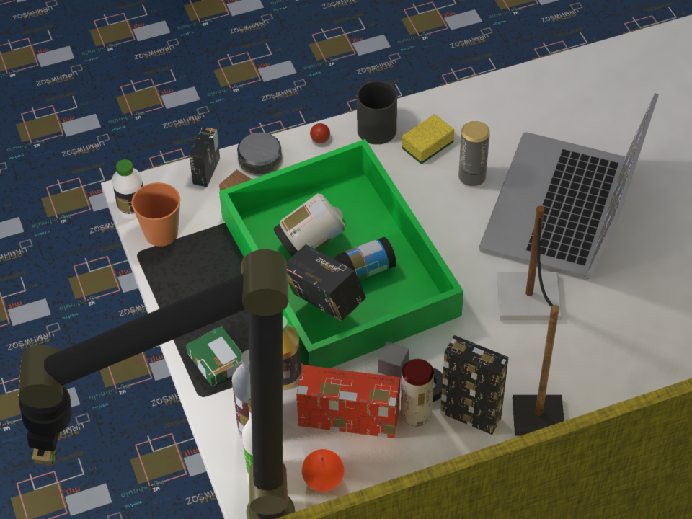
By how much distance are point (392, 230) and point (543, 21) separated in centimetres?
153.9

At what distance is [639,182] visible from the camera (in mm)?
3055

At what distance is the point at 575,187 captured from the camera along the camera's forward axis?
3.032 m

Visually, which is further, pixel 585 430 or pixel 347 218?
pixel 347 218

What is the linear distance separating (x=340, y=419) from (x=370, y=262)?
32.8 centimetres

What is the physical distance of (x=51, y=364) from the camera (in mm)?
2184

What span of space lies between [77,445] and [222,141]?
37.11 inches

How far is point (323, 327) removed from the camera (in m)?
2.850

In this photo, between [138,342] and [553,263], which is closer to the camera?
[138,342]

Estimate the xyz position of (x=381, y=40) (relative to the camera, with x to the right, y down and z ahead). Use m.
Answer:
(0.096, -0.589, 4.296)

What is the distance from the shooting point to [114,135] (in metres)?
4.095

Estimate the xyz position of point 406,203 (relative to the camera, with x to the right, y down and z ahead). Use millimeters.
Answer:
(112, -103, 2931)

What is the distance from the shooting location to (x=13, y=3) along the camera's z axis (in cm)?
440.3

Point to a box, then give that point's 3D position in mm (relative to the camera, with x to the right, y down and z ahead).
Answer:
(215, 355), at (-228, 168, 2785)

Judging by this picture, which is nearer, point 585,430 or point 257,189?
point 585,430

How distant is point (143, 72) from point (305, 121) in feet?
1.534

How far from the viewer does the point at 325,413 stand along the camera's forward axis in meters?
2.681

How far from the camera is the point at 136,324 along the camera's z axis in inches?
84.55
